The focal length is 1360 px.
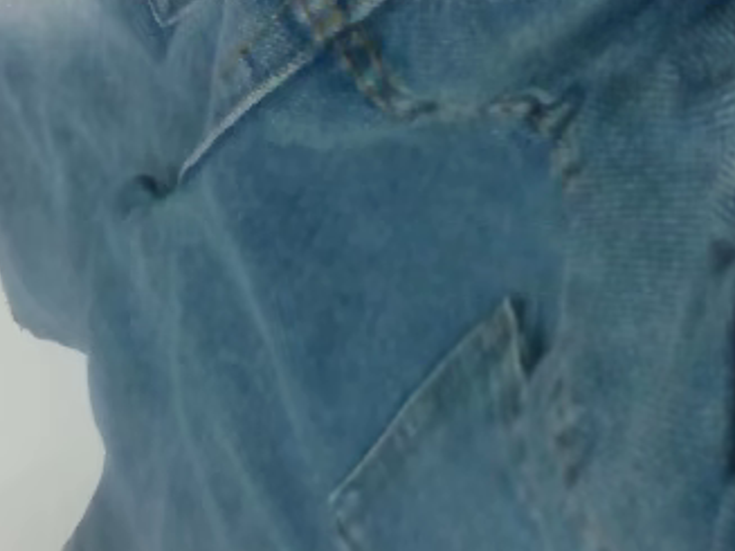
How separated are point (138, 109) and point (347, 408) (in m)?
0.098

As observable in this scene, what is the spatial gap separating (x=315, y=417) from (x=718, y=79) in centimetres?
14.9

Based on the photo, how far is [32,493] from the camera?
2.333ft

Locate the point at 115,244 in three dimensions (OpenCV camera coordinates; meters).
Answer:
(-0.067, -0.008, 0.368)

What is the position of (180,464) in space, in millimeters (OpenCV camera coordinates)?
(-52, 52, 378)

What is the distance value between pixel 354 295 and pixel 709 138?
0.111 m

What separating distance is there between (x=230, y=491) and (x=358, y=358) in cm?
8.6

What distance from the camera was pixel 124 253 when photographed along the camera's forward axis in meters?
0.363

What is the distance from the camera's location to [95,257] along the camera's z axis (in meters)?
0.392

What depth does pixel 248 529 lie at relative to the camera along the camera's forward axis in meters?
0.351

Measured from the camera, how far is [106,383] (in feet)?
1.341

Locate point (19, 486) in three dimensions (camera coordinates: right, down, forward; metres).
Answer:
(-0.186, 0.113, 0.735)

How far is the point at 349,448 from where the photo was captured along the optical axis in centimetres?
29.6

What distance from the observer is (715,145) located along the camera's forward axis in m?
0.176

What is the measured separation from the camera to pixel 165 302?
341 millimetres

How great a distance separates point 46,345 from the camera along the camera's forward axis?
2.003ft
